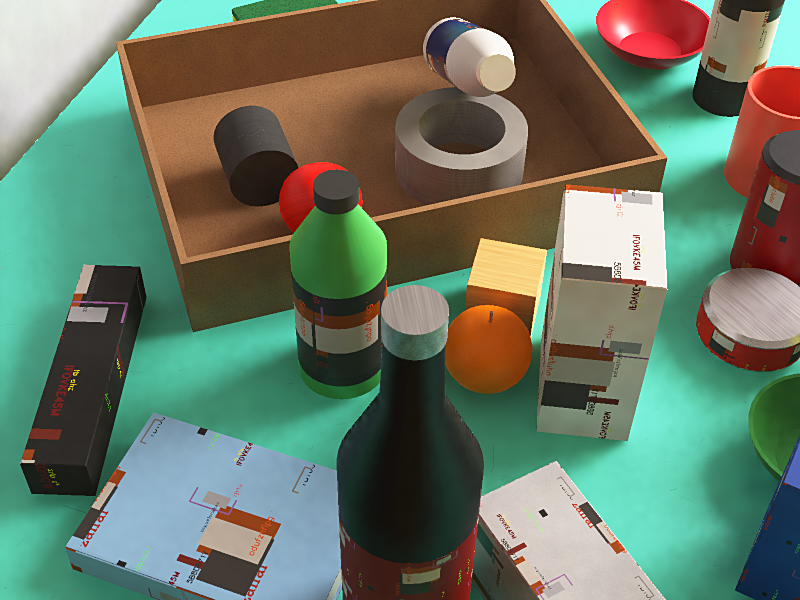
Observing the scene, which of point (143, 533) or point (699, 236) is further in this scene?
point (699, 236)

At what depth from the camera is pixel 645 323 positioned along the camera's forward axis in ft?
2.434

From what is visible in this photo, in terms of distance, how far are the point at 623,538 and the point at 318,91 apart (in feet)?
1.787

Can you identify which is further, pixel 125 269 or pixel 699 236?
pixel 699 236

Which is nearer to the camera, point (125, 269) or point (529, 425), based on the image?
point (529, 425)

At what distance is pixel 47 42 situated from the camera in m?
1.134

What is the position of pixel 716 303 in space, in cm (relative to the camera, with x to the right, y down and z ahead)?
(24.2, 0.3, 88.1)

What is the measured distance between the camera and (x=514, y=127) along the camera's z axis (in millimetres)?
1001

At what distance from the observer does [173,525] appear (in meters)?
0.749

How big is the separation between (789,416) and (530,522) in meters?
0.255

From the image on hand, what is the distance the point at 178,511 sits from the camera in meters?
0.756

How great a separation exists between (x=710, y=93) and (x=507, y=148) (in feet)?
0.783

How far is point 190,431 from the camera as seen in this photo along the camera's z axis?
801 millimetres

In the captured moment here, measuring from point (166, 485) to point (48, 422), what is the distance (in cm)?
9.7

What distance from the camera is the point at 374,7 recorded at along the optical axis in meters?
1.098

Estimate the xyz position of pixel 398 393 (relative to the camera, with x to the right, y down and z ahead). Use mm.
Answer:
(-1, 43, 530)

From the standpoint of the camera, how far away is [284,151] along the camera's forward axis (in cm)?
96.6
